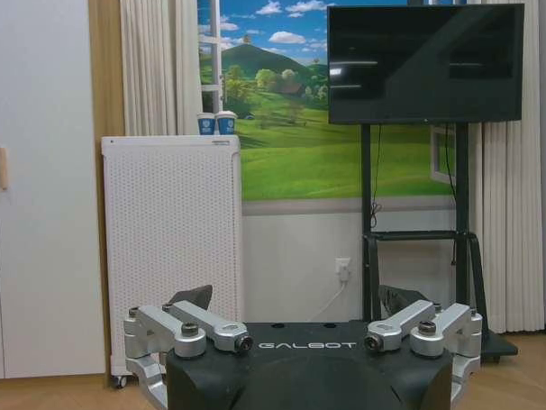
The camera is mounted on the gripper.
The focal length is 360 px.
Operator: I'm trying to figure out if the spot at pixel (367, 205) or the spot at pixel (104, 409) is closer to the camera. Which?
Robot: The spot at pixel (104, 409).
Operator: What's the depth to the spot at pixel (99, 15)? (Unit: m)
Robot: 1.52 m.
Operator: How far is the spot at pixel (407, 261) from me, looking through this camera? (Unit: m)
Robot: 2.02 m.
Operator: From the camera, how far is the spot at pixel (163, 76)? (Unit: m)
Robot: 1.79 m.
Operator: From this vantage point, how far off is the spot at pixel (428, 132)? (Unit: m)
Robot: 1.99 m.
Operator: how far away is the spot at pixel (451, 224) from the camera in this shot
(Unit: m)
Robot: 2.03 m.
